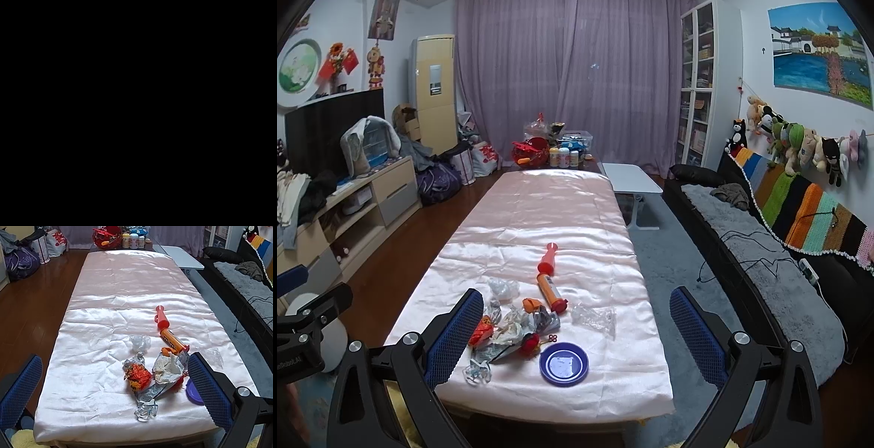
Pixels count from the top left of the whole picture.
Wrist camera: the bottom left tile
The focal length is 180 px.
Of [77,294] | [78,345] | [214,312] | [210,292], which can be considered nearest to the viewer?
[78,345]

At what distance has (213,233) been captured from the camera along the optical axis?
1.974 m

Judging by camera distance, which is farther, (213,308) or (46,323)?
(213,308)

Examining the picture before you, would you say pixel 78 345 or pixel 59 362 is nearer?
pixel 59 362

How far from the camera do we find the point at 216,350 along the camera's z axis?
0.497m

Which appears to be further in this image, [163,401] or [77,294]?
[77,294]

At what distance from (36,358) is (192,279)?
72.02 inches

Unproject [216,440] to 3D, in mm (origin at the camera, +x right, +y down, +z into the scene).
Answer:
(354, 467, 632)

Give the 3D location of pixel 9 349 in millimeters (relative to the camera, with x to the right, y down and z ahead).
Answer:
(-778, 114, 915)

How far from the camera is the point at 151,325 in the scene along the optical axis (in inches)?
22.15

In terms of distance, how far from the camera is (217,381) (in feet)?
0.284

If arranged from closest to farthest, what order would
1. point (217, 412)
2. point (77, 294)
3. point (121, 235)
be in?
1. point (217, 412)
2. point (77, 294)
3. point (121, 235)

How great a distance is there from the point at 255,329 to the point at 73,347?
116.5 centimetres

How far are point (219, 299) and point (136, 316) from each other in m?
1.189

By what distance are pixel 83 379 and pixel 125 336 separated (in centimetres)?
18.0

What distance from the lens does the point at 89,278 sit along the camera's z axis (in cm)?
76.8

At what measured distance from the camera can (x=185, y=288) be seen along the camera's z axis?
75.2cm

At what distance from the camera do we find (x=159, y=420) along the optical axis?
1.127 ft

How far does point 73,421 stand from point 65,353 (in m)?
0.194

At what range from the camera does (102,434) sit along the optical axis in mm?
317

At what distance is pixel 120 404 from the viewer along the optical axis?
1.201 feet

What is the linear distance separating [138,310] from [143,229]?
2.979 feet

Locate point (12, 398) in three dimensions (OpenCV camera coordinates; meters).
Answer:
(-0.059, 0.034, 0.069)
